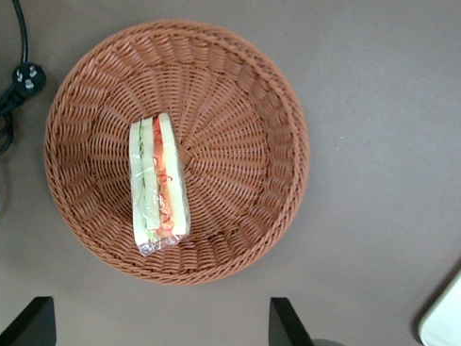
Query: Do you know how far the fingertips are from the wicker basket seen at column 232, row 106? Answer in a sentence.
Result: The fingertips are 0.300m from the wicker basket.
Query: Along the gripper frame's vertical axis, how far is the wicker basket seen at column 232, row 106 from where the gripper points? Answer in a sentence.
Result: It's 0.100m up in the gripper's frame.
